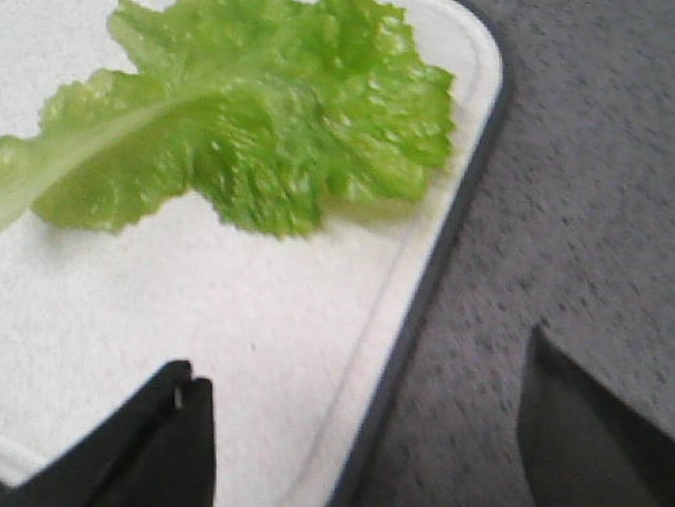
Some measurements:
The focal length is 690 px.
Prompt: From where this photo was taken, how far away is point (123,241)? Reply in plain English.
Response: Maybe 230 millimeters.

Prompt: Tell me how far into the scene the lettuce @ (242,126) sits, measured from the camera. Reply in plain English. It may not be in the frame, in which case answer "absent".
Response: It's roughly 233 millimeters from the lens.

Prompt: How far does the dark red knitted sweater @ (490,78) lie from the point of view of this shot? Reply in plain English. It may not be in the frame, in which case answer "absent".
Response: absent

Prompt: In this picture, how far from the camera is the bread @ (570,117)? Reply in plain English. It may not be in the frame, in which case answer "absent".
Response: absent

